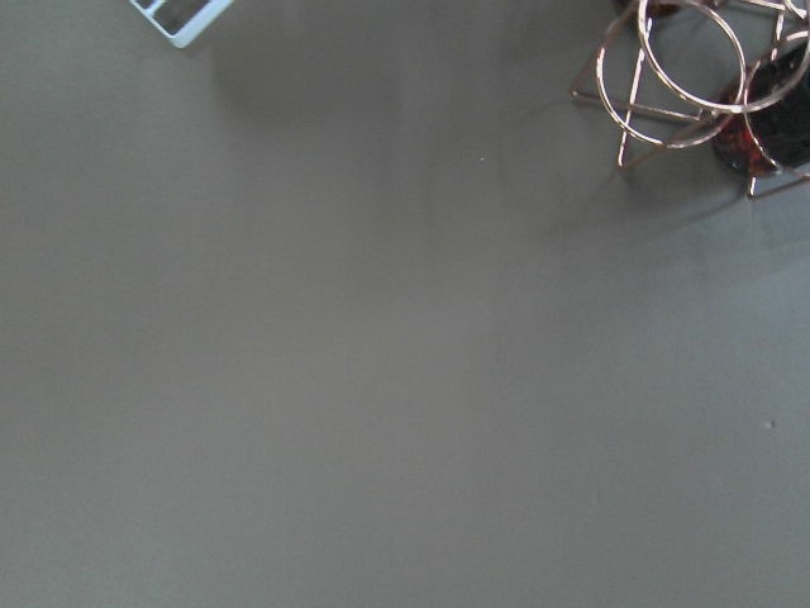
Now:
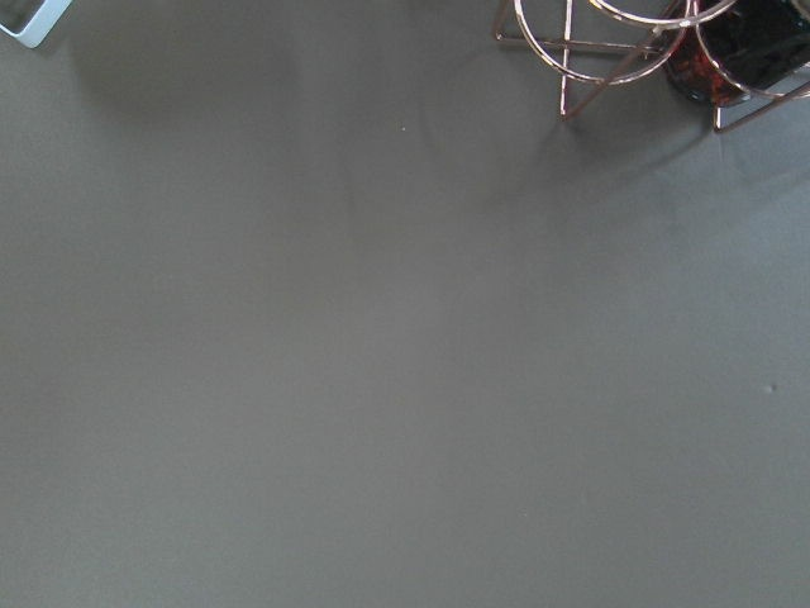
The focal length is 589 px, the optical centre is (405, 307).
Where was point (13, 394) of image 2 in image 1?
[186, 313]
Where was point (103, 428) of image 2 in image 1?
[247, 355]
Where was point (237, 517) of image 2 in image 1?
[331, 449]
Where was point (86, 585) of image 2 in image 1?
[202, 474]
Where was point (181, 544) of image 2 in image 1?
[283, 459]
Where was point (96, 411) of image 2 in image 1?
[246, 341]
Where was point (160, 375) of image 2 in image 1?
[300, 326]
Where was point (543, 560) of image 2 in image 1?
[560, 543]
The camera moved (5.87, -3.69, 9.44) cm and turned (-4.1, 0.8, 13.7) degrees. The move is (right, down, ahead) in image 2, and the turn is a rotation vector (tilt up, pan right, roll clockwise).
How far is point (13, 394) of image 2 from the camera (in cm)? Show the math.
Match in image 1: (186, 313)
Lens distortion: small
With the camera's turn undone = (186, 313) rotated by (4.1, -0.8, -13.7) degrees = (180, 324)
Disparity in x = 180 − 13 = 167 px
Pixels from centre = 180 − 405 = -225 px
Depth = (focal length × move right − pixels from centre × move ahead) / disparity = (589 × 5.87 − (-225) × 9.44) / 167 = (3457.43 − (-2124)) / 167 = 5581.43 / 167 = 33.4 cm
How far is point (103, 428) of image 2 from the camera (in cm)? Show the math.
Match in image 1: (247, 355)
Lens distortion: small
With the camera's turn undone = (247, 355) rotated by (4.1, -0.8, -13.7) degrees = (250, 350)
Disparity in x = 250 − 103 = 147 px
Pixels from centre = 250 − 405 = -155 px
Depth = (focal length × move right − pixels from centre × move ahead) / disparity = (589 × 5.87 − (-155) × 9.44) / 147 = (3457.43 − (-1463.2)) / 147 = 4920.63 / 147 = 33.5 cm
